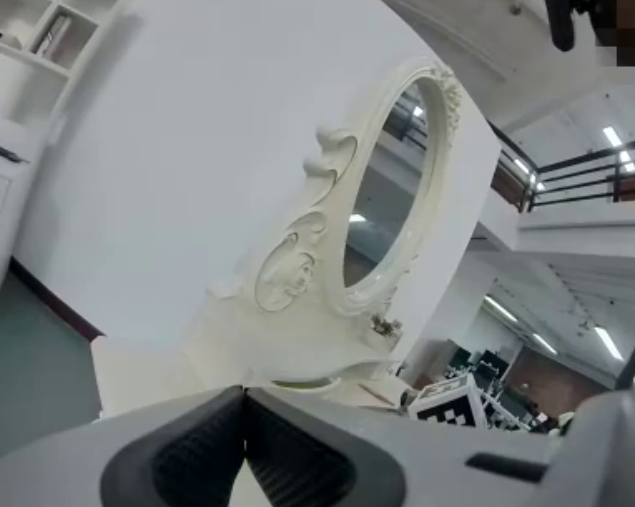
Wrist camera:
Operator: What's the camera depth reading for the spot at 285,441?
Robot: 2.8 inches
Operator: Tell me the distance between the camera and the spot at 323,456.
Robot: 2.3 inches
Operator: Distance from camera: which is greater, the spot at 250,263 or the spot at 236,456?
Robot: the spot at 250,263
